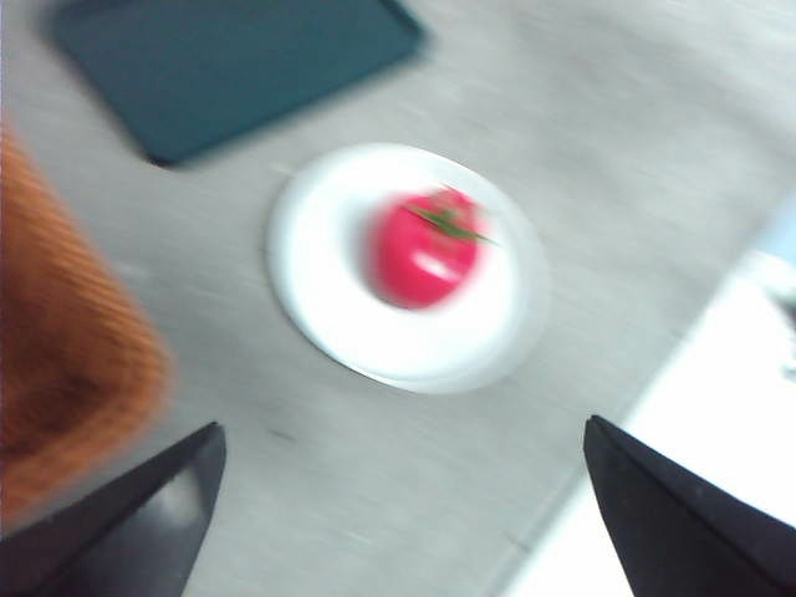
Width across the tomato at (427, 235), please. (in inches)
2.9 inches or so.
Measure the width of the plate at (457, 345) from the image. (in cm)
Something like 21.0 centimetres.
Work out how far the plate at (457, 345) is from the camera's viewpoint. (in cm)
The plate at (457, 345) sits about 38.5 centimetres away.
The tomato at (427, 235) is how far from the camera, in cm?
Around 34.6 centimetres.
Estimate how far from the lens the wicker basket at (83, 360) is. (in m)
It's about 0.287 metres away.
